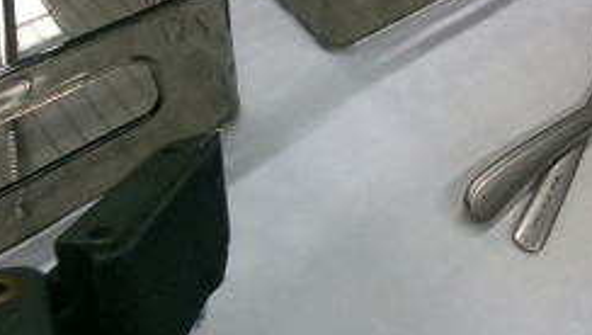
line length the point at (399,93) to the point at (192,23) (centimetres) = 10.6
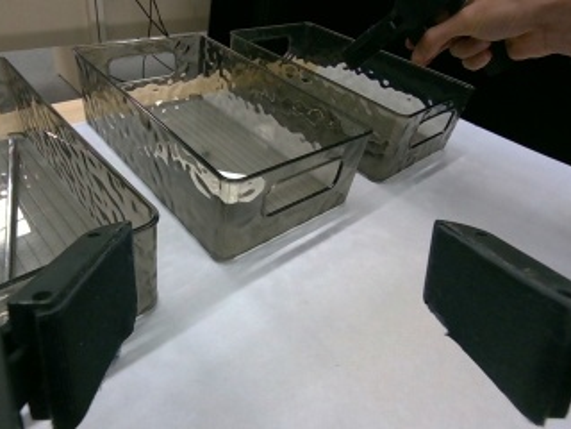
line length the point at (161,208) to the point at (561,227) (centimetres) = 38.6
